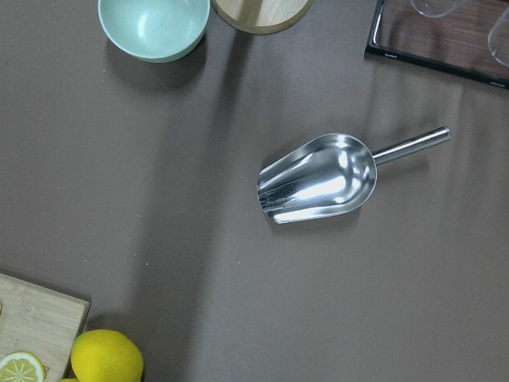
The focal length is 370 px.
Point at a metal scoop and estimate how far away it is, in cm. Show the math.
Location: (324, 179)
Edge pixels: (338, 133), (369, 195)
Size in the image = sqrt((369 - 338)^2 + (195 - 133)^2) = 69 px
Actual size: about 8.4 cm
Distance = focal length * actual size / size in the image = 370 * 8.4 / 69 = 45.0 cm
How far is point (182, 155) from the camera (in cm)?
48.2
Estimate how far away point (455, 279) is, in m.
0.471
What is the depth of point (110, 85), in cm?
48.9
